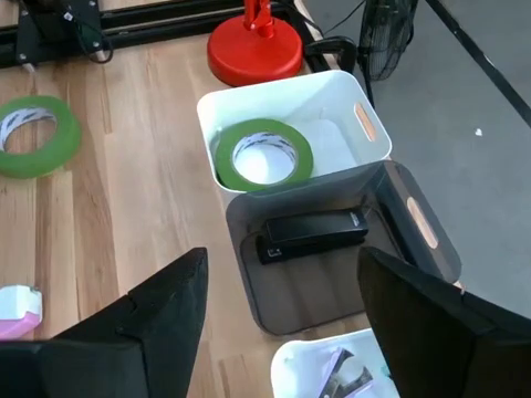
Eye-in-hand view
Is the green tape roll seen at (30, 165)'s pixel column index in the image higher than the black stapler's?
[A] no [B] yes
[A]
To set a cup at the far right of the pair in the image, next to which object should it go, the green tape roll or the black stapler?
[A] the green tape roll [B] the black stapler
[B]
